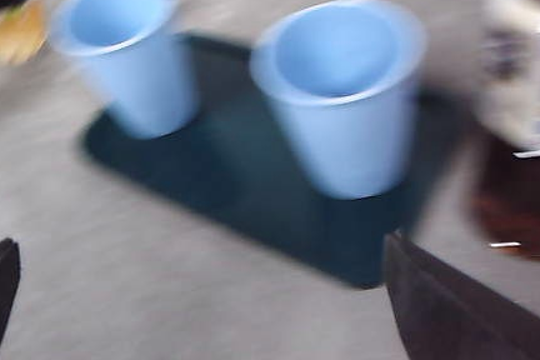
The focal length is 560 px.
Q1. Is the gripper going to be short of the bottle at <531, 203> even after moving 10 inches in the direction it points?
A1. No

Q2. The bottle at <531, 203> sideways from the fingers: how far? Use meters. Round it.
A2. Lining my fingers up with the bottle at <531, 203> takes a sideways move of 0.17 meters right.

